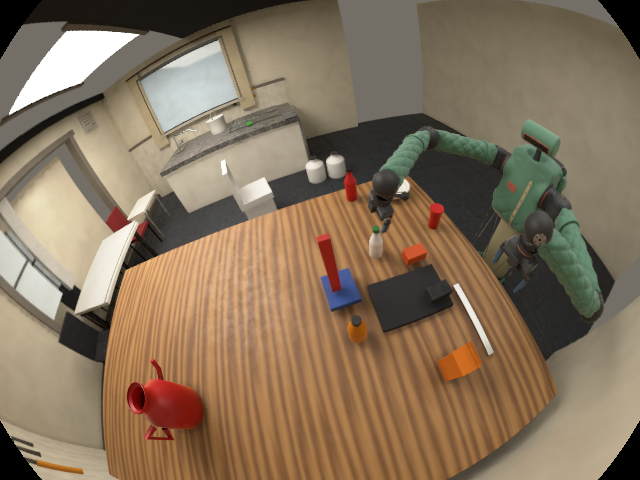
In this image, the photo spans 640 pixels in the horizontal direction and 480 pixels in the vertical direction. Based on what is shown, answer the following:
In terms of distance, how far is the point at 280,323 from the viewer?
0.893 meters

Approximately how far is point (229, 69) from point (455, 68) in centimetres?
418.6

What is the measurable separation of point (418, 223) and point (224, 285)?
1.085 m

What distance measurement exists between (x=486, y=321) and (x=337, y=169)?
2.667 metres

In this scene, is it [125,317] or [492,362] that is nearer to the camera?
[492,362]

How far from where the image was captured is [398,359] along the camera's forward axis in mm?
704

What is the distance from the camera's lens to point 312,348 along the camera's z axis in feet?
2.619

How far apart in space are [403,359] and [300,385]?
39.6cm

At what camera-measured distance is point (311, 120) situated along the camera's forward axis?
4.022 m

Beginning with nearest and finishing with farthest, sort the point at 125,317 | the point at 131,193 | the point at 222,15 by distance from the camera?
the point at 125,317
the point at 222,15
the point at 131,193

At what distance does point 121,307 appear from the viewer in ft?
3.586

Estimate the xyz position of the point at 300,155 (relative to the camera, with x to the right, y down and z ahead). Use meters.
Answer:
(-0.299, -1.296, 3.222)

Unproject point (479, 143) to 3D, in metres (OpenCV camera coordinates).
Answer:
(0.848, -0.513, 0.885)

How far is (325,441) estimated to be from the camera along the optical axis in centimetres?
54.5

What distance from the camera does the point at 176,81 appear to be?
8.522 feet

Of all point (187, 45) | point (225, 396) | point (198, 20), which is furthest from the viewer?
point (187, 45)

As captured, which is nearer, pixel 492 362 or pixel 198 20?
pixel 492 362

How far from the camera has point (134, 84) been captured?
7.384 feet

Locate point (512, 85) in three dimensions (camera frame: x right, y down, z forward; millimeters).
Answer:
(2957, -2373, 1860)

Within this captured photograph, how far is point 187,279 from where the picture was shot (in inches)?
45.41

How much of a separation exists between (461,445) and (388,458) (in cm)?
26.7

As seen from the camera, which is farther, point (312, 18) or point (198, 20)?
point (312, 18)

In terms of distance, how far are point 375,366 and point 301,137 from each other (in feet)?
10.082
